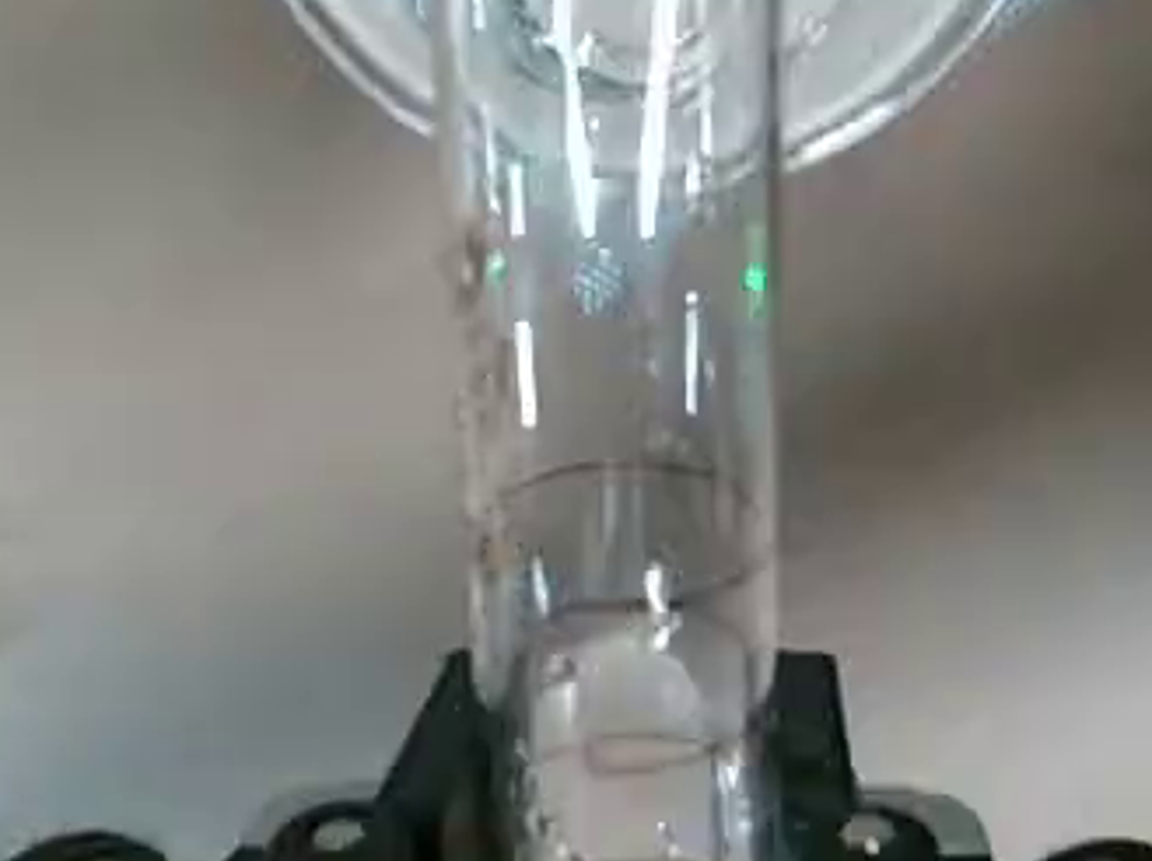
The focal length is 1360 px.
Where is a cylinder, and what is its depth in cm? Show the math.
Pixel: (604, 470)
Edge pixels: (467, 486), (775, 486)
Size in the image = 775 − 467 = 308 px
Real size ≈ 3.0 cm
Distance = focal length × real size / size in the image = 1360 × 3.0 / 308 = 13.2 cm
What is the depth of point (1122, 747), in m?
0.444
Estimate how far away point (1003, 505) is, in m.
0.425
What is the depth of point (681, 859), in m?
0.140
